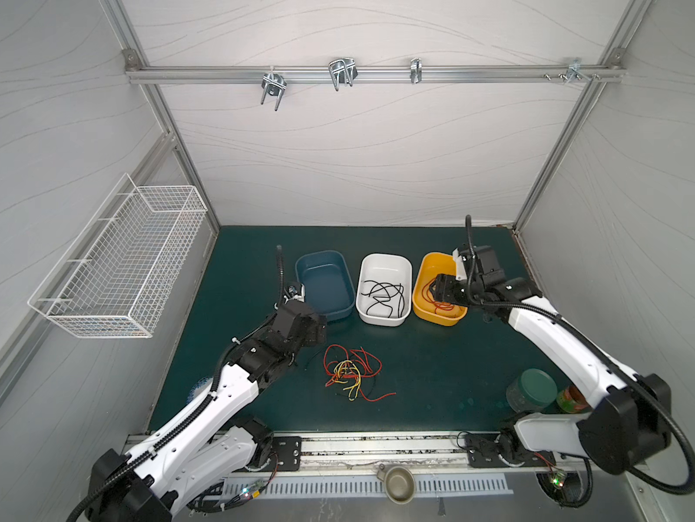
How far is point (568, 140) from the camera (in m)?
0.974
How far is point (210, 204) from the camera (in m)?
1.163
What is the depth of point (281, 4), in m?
0.728
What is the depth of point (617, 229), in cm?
81.5
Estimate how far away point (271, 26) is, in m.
0.757
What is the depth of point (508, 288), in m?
0.582
